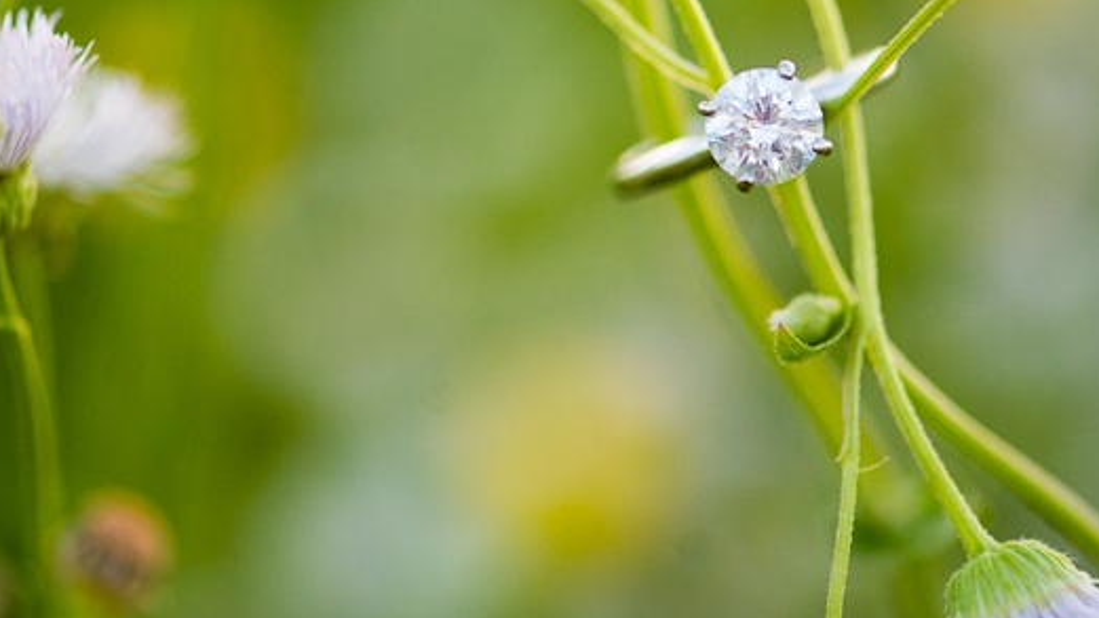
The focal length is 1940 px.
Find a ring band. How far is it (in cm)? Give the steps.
Location: (697, 148)
Edge pixels: (614, 186), (893, 64)
Size in pixels = √((893 - 614)² + (186 - 64)²) = 305 px
True size ≈ 2.1 cm
Depth = focal length · true size / size in pixels = 1940 · 2.1 / 305 = 13.4 cm
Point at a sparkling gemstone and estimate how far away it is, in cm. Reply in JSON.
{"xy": [764, 127], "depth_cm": 12.8}
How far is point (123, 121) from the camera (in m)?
0.17
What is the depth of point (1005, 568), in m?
0.13
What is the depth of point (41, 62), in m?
0.14
